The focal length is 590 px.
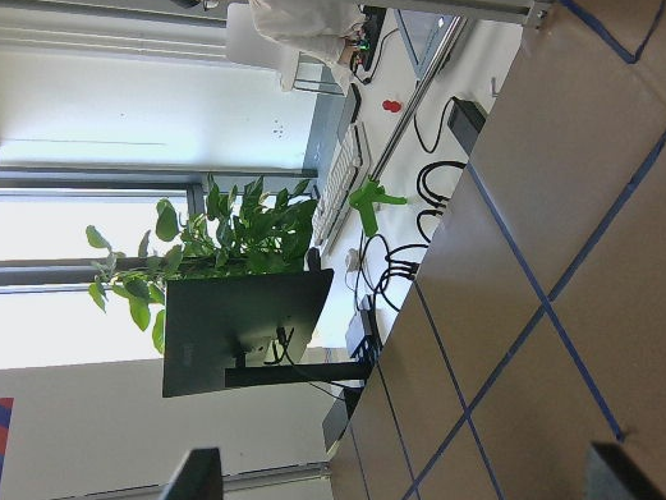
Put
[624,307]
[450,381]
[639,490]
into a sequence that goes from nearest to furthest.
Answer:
[639,490] < [624,307] < [450,381]

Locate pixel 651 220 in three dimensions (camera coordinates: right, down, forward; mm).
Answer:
(270, -25, 495)

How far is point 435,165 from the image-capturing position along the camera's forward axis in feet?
2.871

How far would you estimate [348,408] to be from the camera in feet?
4.339

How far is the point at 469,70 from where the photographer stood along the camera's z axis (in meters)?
0.906

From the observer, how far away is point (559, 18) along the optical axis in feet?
1.958

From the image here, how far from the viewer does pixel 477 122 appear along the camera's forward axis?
859 millimetres

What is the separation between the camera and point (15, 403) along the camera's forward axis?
2579mm

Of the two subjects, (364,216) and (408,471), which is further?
(364,216)

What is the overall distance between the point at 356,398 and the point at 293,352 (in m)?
0.177

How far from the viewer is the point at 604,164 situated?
21.48 inches

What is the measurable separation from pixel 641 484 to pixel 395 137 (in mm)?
917

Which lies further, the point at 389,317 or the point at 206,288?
the point at 389,317

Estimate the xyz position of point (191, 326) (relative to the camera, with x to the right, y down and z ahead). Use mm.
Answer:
(-279, 151, 1184)

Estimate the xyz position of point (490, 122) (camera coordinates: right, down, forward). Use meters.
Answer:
(0.194, -0.158, 0.725)

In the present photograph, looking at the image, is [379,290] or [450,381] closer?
[450,381]

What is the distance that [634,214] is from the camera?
0.512 meters

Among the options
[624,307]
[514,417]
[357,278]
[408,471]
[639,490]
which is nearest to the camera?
[639,490]

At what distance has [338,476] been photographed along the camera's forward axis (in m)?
1.379

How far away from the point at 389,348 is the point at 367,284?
29.2 centimetres

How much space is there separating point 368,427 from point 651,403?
0.743 metres

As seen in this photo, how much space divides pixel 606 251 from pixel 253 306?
30.23 inches

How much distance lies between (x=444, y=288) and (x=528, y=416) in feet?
0.777
